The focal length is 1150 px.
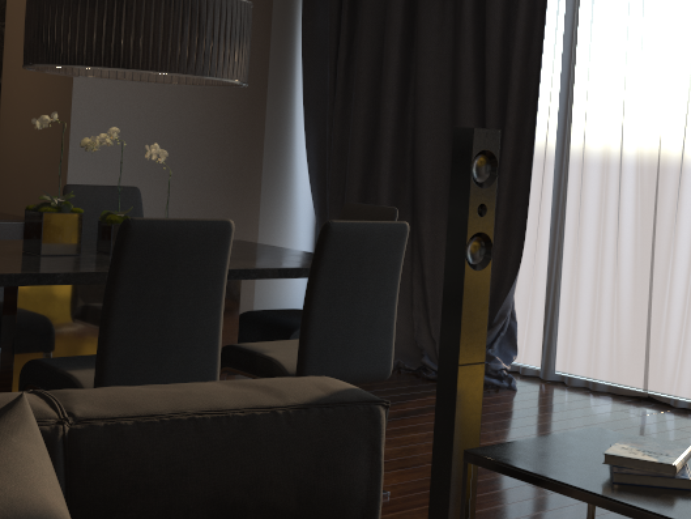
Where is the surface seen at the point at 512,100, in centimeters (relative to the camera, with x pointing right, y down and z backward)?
(91, -87, -617)

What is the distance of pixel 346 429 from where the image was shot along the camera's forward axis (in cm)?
249

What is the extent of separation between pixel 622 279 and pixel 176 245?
10.4ft

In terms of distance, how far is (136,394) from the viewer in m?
2.39

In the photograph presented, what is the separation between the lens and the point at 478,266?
2831 mm

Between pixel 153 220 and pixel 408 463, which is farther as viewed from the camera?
pixel 408 463

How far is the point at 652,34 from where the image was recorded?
578 centimetres

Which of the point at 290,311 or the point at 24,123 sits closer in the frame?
the point at 290,311

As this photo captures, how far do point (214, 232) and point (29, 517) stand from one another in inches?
63.2

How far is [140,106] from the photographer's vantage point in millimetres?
6725

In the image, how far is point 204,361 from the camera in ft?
11.7

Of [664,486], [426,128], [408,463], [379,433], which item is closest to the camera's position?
[664,486]

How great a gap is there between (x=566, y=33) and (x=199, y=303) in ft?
11.1

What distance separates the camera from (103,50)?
12.9ft

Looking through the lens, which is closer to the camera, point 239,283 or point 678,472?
point 678,472

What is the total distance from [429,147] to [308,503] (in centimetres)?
441

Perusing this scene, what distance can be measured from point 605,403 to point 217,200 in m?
2.73

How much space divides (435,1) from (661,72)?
1494 millimetres

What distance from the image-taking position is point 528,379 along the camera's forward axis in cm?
634

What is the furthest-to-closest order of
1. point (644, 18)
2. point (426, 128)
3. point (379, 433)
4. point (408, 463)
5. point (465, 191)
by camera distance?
point (426, 128), point (644, 18), point (408, 463), point (465, 191), point (379, 433)

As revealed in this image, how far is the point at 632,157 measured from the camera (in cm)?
588

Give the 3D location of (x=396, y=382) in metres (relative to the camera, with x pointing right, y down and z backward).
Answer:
(0.27, 0.64, -6.10)

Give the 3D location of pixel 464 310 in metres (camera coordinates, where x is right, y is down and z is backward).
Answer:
(0.29, 0.12, -2.80)
